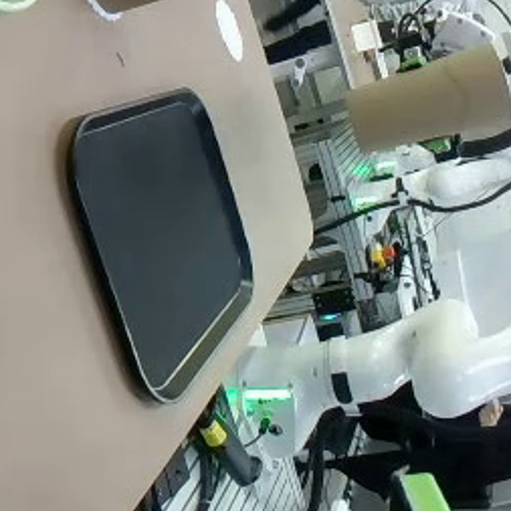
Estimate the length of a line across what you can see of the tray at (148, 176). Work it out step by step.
Physical size ≈ 26.3 cm
Opposite edges: (126, 106), (203, 361)
Size in the image = √((203 - 126)² + (361 - 106)²) = 266 px
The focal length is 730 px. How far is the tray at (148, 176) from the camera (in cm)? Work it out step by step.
Depth = focal length · physical size / size in the image = 730 · 26.3 / 266 = 72.2 cm
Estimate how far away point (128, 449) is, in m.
0.574
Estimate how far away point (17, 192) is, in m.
0.514
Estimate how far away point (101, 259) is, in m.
0.573
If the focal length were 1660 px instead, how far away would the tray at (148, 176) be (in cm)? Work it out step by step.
Depth = focal length · physical size / size in the image = 1660 · 26.3 / 266 = 164.1 cm
